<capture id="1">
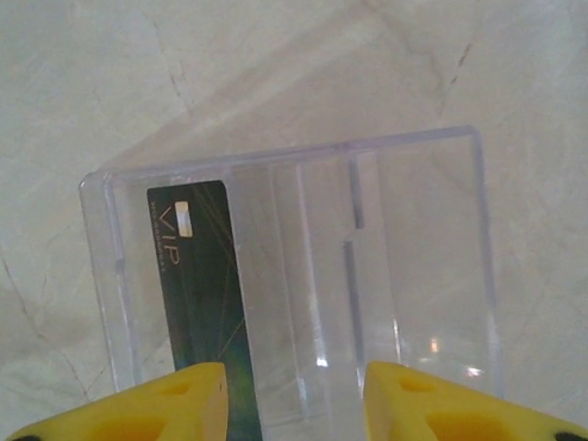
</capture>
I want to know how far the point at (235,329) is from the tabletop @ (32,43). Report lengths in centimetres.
approx 12.1 centimeters
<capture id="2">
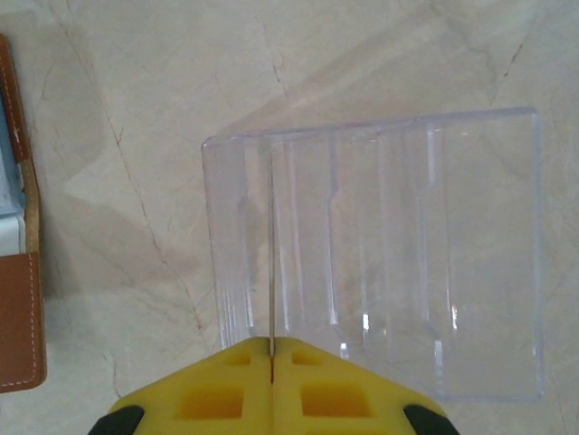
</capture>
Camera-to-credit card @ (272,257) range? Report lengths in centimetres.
Estimated at 20.1 centimeters.
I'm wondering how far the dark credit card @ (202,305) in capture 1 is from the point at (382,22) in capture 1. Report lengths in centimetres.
About 12.6 centimeters.
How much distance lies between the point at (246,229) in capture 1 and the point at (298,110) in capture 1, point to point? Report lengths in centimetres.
About 4.9 centimeters, straight-line.
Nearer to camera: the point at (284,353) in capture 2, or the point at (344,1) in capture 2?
The point at (284,353) in capture 2 sits closer.
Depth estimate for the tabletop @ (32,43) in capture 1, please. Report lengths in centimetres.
Approximately 15.9 centimeters.
